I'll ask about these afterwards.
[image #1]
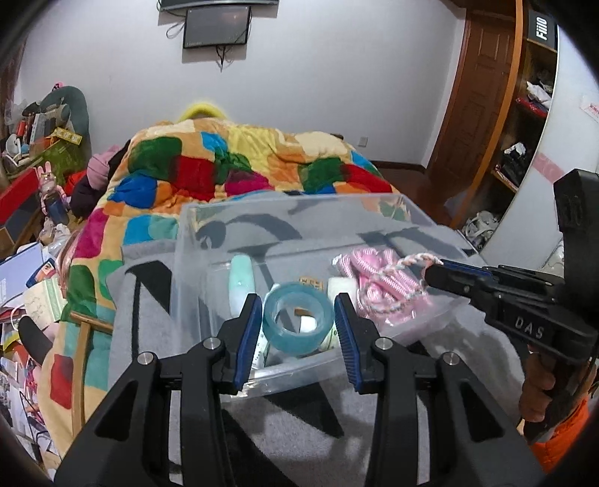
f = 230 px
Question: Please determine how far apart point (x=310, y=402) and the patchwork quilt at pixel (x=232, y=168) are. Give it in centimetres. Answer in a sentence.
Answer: The segment joining point (x=310, y=402) and the patchwork quilt at pixel (x=232, y=168) has a length of 65.0 cm.

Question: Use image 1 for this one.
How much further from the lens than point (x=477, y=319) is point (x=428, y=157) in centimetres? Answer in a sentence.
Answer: The distance from the camera to point (x=428, y=157) exceeds that to point (x=477, y=319) by 189.9 cm.

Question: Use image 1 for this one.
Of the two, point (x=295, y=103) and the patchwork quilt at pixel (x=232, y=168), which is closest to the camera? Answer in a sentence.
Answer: Of point (x=295, y=103) and the patchwork quilt at pixel (x=232, y=168), the lower depth value goes to the patchwork quilt at pixel (x=232, y=168).

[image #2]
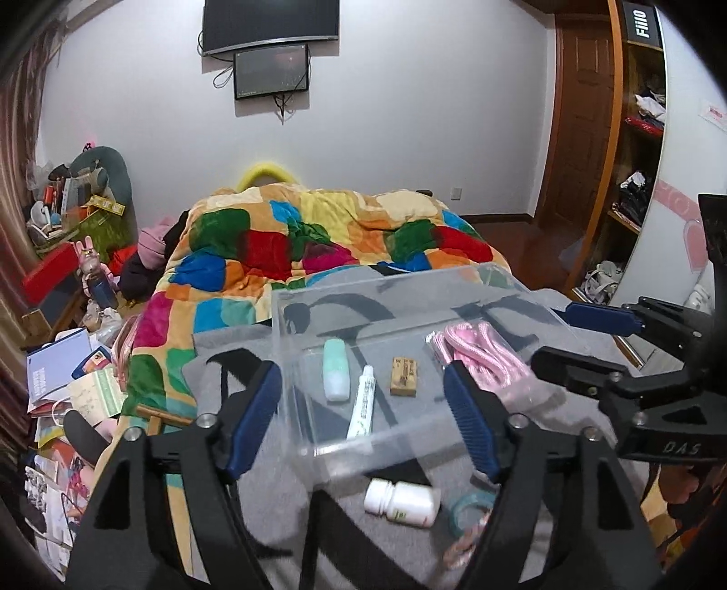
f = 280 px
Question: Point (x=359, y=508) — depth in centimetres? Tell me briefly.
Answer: The range from the camera to point (x=359, y=508) is 16.0 cm.

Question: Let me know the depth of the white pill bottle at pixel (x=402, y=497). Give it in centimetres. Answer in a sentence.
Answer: Seen from the camera, the white pill bottle at pixel (x=402, y=497) lies at a depth of 14.6 cm.

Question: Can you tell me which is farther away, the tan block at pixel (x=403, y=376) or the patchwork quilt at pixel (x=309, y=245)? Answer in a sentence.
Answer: Of the tan block at pixel (x=403, y=376) and the patchwork quilt at pixel (x=309, y=245), the camera is farther from the patchwork quilt.

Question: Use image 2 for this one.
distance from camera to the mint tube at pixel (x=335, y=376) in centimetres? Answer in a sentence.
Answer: The estimated depth of the mint tube at pixel (x=335, y=376) from the camera is 24.7 cm.

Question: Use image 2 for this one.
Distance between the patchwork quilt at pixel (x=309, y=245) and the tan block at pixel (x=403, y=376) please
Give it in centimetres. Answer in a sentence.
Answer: Taking depth into account, the patchwork quilt at pixel (x=309, y=245) and the tan block at pixel (x=403, y=376) are 55.3 cm apart.

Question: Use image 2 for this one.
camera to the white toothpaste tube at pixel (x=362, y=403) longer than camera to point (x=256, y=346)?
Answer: No.

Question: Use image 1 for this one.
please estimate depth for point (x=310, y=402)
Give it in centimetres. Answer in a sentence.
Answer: Seen from the camera, point (x=310, y=402) lies at a depth of 14.6 cm.

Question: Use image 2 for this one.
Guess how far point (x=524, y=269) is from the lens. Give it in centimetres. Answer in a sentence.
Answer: Relative to the camera, point (x=524, y=269) sits at a depth of 158.5 cm.

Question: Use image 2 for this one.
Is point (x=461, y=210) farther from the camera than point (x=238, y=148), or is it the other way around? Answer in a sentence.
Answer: In terms of distance to the camera, between point (x=461, y=210) and point (x=238, y=148) the larger belongs to point (x=461, y=210).

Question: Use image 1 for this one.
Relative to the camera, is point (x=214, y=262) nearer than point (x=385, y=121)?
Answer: Yes.

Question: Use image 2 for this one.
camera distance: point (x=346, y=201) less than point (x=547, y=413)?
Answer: No.

